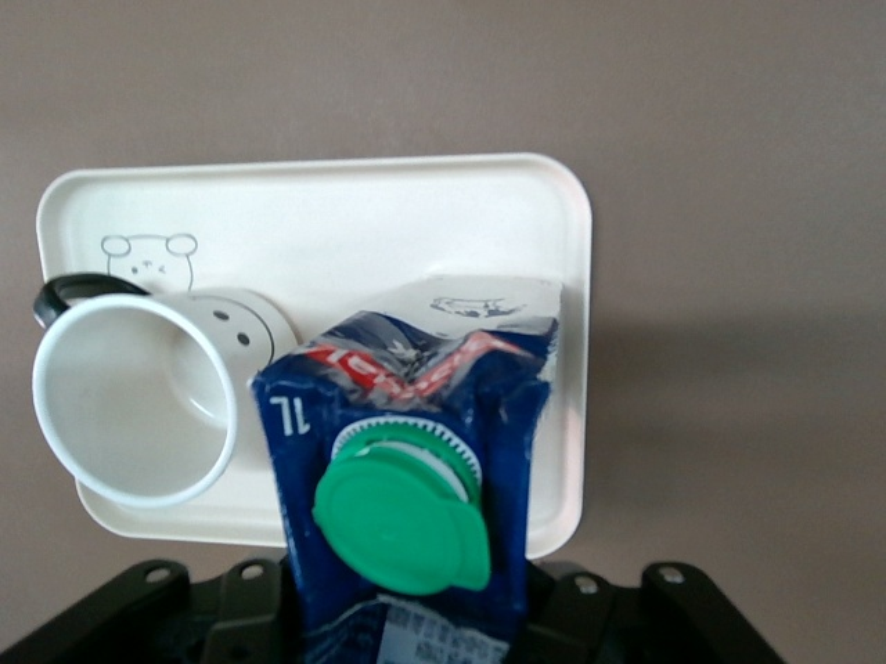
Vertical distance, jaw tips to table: 14.2 cm
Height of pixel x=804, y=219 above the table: 0.0 cm
